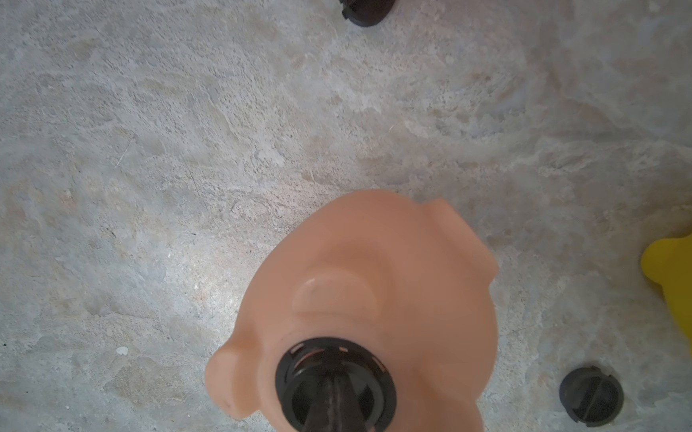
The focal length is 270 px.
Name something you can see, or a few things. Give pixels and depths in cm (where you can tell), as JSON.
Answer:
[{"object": "black round plug", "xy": [293, 368], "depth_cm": 8.7}, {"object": "peach-pink piggy bank", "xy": [375, 278]}]

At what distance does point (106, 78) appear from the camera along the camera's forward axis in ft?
0.610

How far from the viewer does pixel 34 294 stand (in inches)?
7.39

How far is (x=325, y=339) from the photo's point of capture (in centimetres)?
8.8

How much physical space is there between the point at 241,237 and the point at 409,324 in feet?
0.454

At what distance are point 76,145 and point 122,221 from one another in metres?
0.060

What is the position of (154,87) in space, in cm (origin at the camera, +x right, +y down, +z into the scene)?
(-13.4, -8.4, 18.6)

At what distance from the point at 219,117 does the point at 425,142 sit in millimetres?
143

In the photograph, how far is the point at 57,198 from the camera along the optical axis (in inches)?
7.35

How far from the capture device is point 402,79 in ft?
0.612

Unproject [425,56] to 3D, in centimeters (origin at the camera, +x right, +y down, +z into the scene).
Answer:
(5.2, -9.8, 18.6)

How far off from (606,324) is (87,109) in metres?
0.389

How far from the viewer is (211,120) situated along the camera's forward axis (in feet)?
0.613

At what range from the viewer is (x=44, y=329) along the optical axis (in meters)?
0.188

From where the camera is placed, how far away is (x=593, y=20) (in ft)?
0.609
